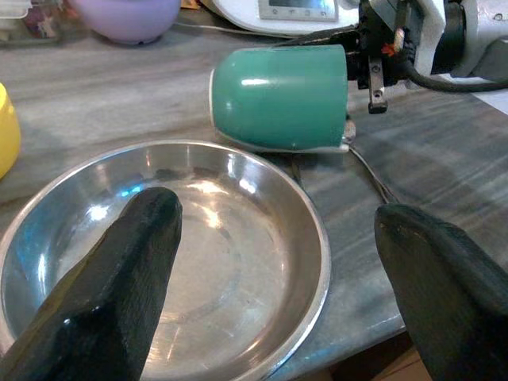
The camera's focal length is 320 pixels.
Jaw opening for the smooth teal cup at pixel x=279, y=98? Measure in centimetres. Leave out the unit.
9.7
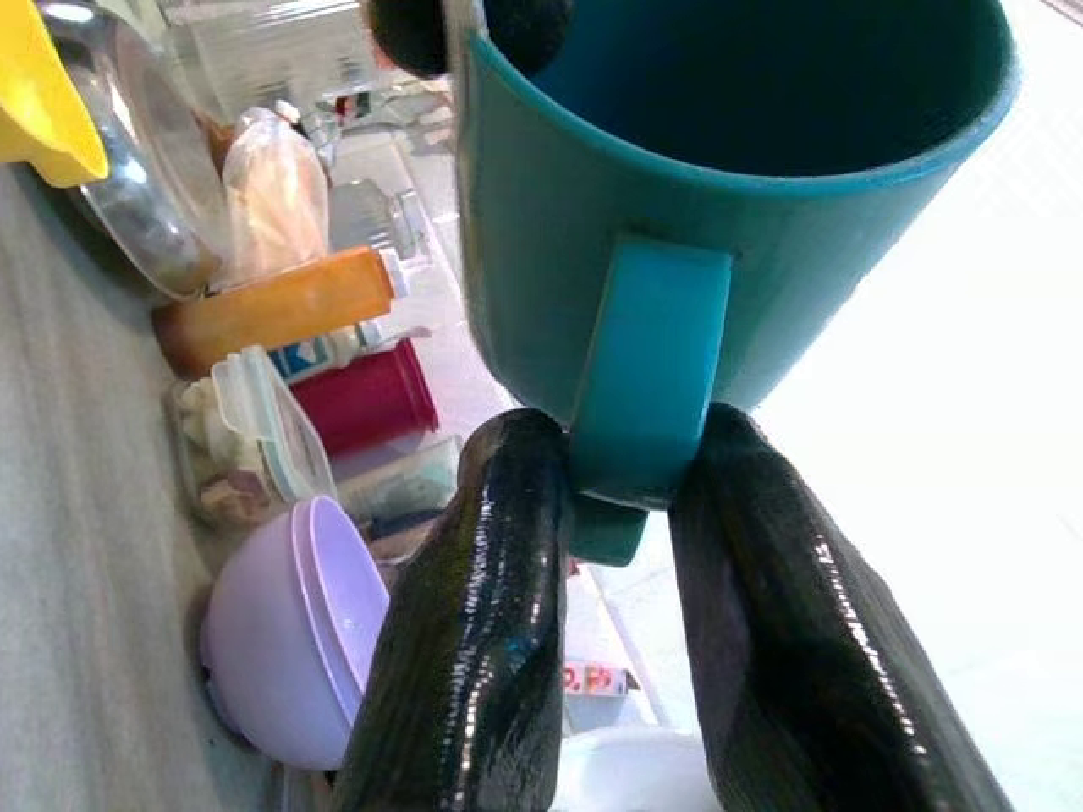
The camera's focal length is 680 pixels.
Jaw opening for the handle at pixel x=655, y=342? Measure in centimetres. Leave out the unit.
1.5
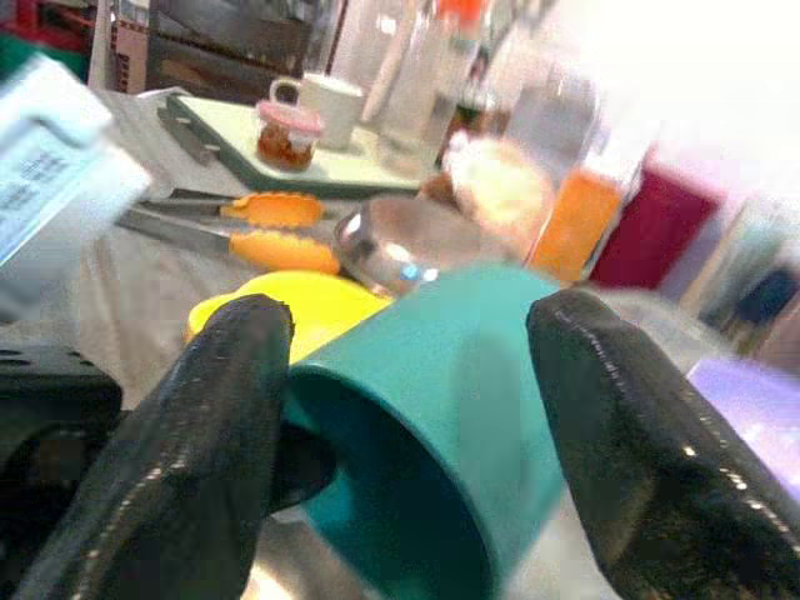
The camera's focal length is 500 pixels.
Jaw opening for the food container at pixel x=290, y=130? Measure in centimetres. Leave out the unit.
6.8
